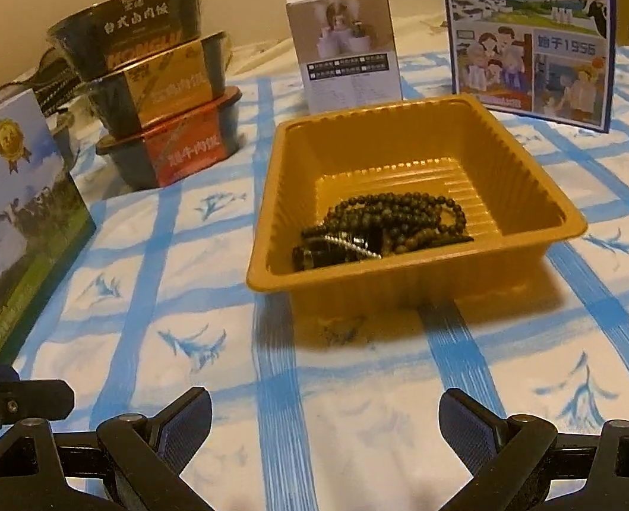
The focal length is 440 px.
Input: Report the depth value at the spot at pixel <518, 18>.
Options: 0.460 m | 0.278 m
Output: 0.460 m
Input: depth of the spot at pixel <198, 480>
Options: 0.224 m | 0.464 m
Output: 0.224 m
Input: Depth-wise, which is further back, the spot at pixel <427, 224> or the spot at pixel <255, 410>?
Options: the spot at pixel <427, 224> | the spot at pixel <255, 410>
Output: the spot at pixel <427, 224>
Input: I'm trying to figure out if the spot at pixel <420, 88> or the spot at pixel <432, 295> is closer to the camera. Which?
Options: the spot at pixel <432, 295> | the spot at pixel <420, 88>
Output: the spot at pixel <432, 295>
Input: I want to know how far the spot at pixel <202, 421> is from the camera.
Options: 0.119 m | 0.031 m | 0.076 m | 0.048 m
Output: 0.119 m
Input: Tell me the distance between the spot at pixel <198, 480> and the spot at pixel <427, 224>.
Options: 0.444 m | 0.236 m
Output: 0.236 m
